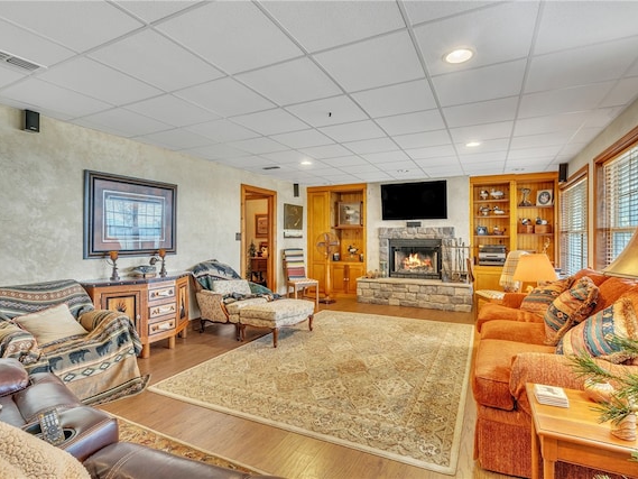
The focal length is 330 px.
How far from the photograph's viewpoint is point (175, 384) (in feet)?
9.53

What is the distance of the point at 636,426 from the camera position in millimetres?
1150

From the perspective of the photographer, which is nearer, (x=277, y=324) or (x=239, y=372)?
(x=239, y=372)

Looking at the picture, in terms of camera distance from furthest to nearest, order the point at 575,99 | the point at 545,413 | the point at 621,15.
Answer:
the point at 575,99, the point at 621,15, the point at 545,413

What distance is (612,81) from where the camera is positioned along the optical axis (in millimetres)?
2315

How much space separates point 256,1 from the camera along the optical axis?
1622 millimetres

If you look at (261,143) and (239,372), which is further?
(261,143)

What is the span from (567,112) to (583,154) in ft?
5.38

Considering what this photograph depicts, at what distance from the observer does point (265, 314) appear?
12.5 ft

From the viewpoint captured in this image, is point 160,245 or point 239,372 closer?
point 239,372

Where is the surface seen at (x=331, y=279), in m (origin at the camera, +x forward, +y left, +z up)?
(7.31, -0.28, -0.90)

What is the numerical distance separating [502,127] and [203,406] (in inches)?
148

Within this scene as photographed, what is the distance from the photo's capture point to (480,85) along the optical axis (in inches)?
95.3

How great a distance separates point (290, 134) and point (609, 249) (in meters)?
3.62

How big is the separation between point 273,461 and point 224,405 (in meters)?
0.77

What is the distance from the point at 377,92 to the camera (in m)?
2.58

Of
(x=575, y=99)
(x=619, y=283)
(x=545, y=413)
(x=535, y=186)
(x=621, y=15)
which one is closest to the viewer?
(x=545, y=413)

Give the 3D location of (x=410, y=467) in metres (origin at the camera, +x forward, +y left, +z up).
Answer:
(1.80, -0.51, -1.26)

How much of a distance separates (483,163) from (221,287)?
4.28 metres

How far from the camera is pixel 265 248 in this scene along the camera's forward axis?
7.91m

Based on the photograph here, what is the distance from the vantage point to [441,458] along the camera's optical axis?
1.85m

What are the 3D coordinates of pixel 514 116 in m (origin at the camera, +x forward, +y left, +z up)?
(3.01, -1.83, 1.16)

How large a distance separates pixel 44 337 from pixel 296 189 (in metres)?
4.92
